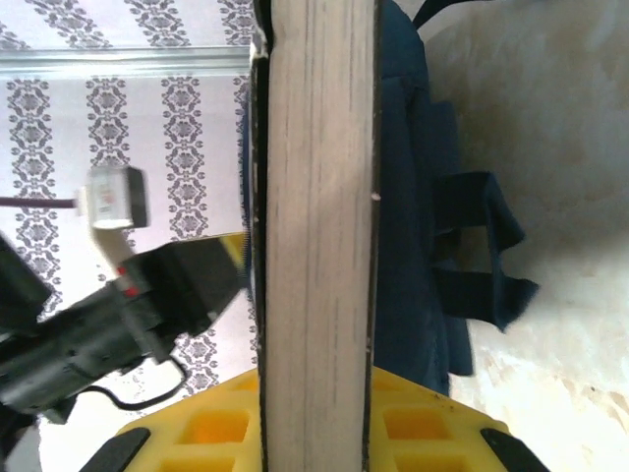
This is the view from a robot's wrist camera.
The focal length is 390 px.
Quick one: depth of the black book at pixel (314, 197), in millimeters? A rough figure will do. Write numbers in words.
fifty-five millimetres
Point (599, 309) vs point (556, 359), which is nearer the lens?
point (599, 309)
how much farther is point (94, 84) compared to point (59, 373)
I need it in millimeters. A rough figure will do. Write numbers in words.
four hundred fifty millimetres
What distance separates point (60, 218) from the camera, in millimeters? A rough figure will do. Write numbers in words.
six hundred eighty-nine millimetres
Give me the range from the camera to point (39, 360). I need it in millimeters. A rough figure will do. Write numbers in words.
two hundred forty-eight millimetres
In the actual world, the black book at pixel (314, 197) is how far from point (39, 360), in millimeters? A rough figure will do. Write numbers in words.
two hundred seventy-six millimetres
